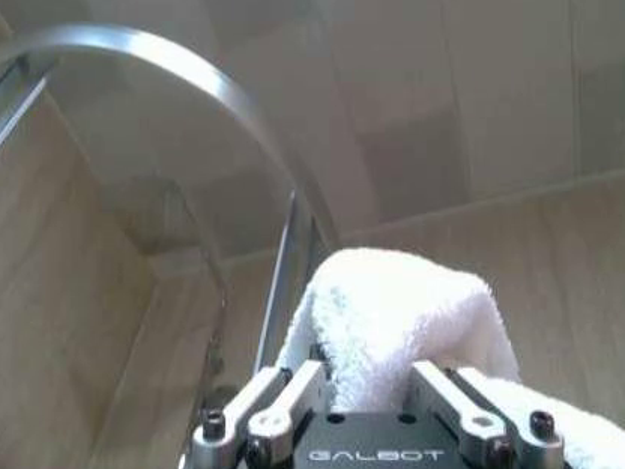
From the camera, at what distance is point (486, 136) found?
140.4cm

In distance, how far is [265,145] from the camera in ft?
3.472

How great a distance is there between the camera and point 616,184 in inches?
55.29

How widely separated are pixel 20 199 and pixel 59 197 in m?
0.134

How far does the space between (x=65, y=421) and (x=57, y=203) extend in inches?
19.35

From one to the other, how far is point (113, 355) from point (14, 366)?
352 millimetres

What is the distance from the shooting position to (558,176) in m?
1.443

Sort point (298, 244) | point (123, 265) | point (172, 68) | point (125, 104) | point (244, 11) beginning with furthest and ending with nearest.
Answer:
point (123, 265)
point (125, 104)
point (244, 11)
point (298, 244)
point (172, 68)

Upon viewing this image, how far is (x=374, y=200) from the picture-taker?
5.223ft

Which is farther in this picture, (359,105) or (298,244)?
(359,105)

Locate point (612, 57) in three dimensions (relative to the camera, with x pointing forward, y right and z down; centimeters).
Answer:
(122.7, 79.1, -34.8)

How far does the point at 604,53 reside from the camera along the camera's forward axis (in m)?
1.224

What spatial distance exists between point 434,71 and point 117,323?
1221 mm

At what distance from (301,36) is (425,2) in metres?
0.338

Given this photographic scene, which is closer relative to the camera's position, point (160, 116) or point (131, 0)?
point (131, 0)

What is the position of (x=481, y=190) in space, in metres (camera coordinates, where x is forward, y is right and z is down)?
(1.508, 0.534, -0.105)

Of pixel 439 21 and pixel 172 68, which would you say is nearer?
pixel 172 68

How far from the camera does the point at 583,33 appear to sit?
120.6 centimetres

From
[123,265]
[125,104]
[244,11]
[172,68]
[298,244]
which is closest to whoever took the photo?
[172,68]

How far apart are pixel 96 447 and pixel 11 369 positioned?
345mm

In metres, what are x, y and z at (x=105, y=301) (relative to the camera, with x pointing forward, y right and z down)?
(1.689, -0.689, 0.166)

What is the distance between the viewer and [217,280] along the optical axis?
65.50 inches

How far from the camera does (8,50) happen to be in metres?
1.041
